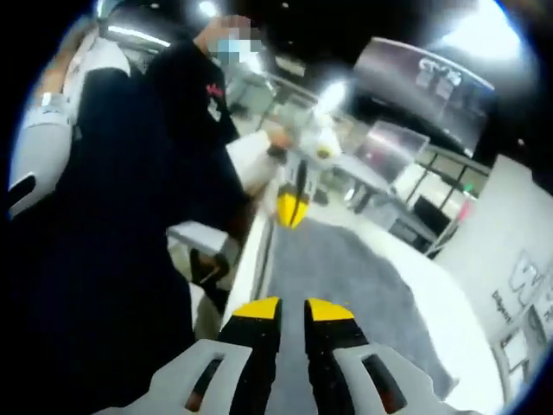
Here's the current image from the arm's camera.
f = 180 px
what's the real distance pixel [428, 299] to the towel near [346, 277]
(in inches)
Approx. 13.8 in
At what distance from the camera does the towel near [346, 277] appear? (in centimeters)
Approx. 26.2 cm
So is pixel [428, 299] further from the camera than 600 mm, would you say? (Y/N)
N
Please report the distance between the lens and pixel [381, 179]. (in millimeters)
Approx. 566 mm
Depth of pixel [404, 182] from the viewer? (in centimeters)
Approx. 407.8 cm
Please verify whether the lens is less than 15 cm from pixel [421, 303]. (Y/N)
N
